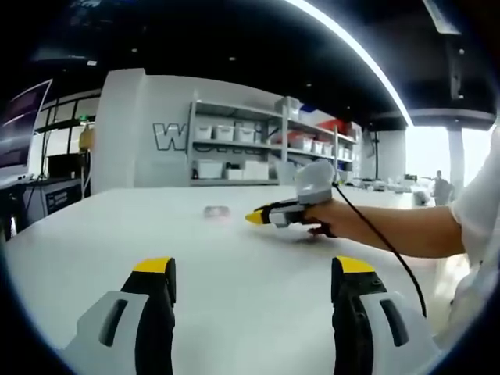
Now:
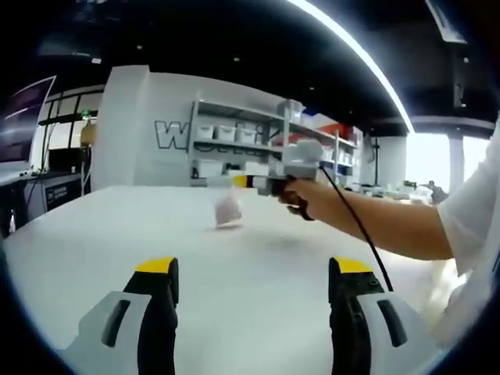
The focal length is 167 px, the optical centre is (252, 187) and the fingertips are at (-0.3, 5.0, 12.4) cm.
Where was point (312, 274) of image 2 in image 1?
[314, 273]
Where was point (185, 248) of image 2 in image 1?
[184, 249]
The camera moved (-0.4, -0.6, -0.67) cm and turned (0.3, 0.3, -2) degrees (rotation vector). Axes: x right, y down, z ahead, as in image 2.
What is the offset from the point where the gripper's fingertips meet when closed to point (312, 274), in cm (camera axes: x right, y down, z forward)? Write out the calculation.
In image 1: (314, 273)
Lens distortion: too large to triangulate
Depth ~ 21.1 cm
Right of the camera ~ 8.8 cm
Down from the camera ~ 13.0 cm
Offset = (right, down, depth) - fingertips = (8.8, 13.0, 21.1) - (-0.3, 5.0, 12.4) = (9.1, 8.0, 8.7) cm
If I closed now, would that point be between the fingertips? no
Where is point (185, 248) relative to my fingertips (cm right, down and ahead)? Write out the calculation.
In image 1: (184, 249)
Lens distortion: too large to triangulate
Depth ~ 26.3 cm
Right of the camera ~ -11.9 cm
Down from the camera ~ 10.9 cm
Offset = (right, down, depth) - fingertips = (-11.9, 10.9, 26.3) - (-0.3, 5.0, 12.4) = (-11.6, 5.9, 13.9) cm
If I closed now, would that point be between the fingertips? no
